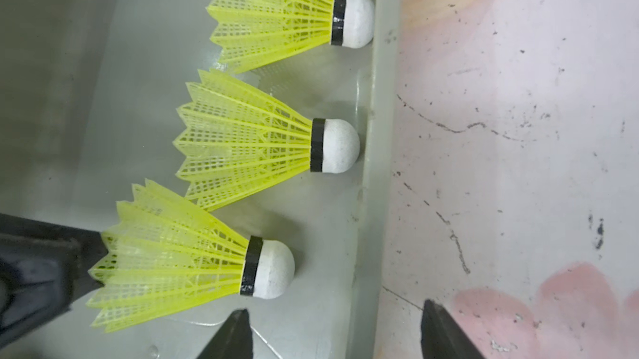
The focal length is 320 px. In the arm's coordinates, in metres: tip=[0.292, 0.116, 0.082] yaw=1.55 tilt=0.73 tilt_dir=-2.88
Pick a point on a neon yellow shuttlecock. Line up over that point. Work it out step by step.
Neon yellow shuttlecock: at (178, 260)
Where the gripper would land: (339, 320)
Error right in the image ≈ -0.067 m
Error up in the image ≈ 0.015 m
Image right, in the arm's axes = (cos(yaw), sin(yaw)) = (cos(1.55), sin(1.55)) = (0.021, 1.000)
Image up, in the arm's axes = (-sin(yaw), cos(yaw)) = (-1.000, 0.021)
Move = error right × image right + error up × image up = -0.067 × (0.021, 1.000) + 0.015 × (-1.000, 0.021) = (-0.016, -0.067) m
Goal = tip + move = (0.292, 0.116) + (-0.016, -0.067) = (0.276, 0.049) m
Length of the move = √((-0.016)² + (-0.067)²) = 0.069 m
Already lined up (within 0.02 m)? 0.069 ≥ 0.02, so no
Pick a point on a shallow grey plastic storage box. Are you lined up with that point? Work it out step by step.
Shallow grey plastic storage box: at (74, 45)
Where the gripper would land: (339, 320)
Error right in the image ≈ -0.211 m
Error up in the image ≈ 0.146 m
Image right, in the arm's axes = (cos(yaw), sin(yaw)) = (cos(1.55), sin(1.55)) = (0.021, 1.000)
Image up, in the arm's axes = (-sin(yaw), cos(yaw)) = (-1.000, 0.021)
Move = error right × image right + error up × image up = -0.211 × (0.021, 1.000) + 0.146 × (-1.000, 0.021) = (-0.150, -0.208) m
Goal = tip + move = (0.292, 0.116) + (-0.150, -0.208) = (0.142, -0.092) m
Length of the move = √((-0.150)² + (-0.208)²) = 0.256 m
Lined up (within 0.02 m)? 0.256 ≥ 0.02, so no
